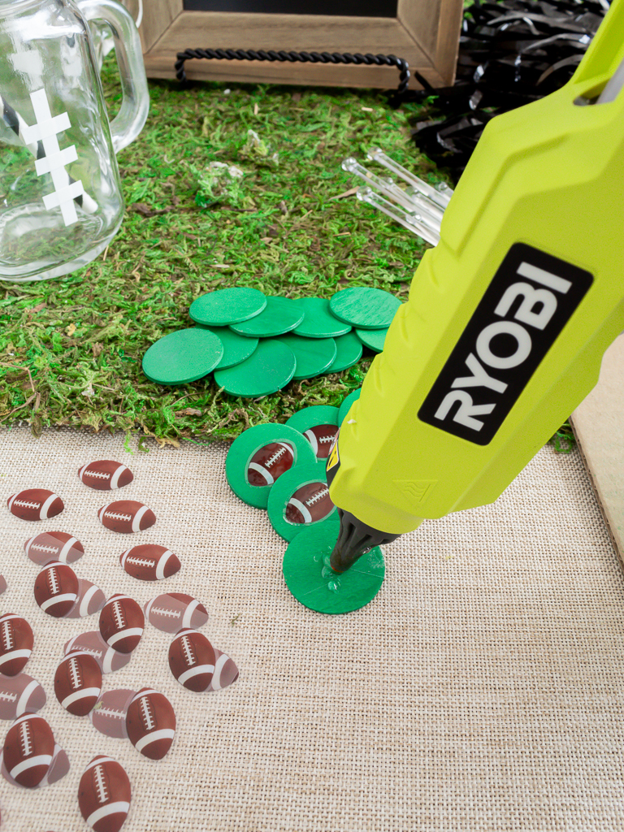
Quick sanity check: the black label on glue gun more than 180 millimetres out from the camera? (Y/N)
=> Y
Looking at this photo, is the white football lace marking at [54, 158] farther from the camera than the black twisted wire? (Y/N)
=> N
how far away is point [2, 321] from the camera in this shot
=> 474 millimetres
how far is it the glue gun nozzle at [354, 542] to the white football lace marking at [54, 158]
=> 283 millimetres
